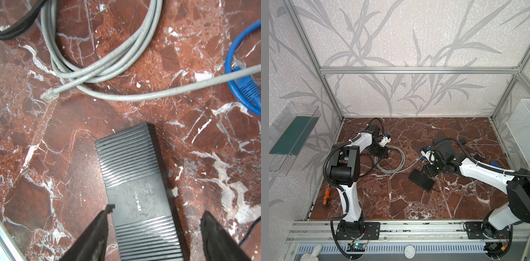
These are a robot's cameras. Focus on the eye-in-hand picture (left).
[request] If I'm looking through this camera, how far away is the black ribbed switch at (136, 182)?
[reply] In this image, the depth of the black ribbed switch at (136, 182) is roughly 15.5 centimeters.
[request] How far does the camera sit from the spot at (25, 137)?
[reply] The estimated depth of the spot at (25, 137) from the camera is 26.5 centimeters.
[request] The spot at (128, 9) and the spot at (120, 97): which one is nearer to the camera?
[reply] Looking at the spot at (128, 9) and the spot at (120, 97), the camera sits closer to the spot at (120, 97).
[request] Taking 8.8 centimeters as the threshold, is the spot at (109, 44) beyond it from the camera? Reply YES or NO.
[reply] YES
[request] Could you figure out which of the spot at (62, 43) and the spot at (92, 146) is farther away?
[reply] Comparing the spot at (62, 43) with the spot at (92, 146), the object at greater depth is the spot at (62, 43).
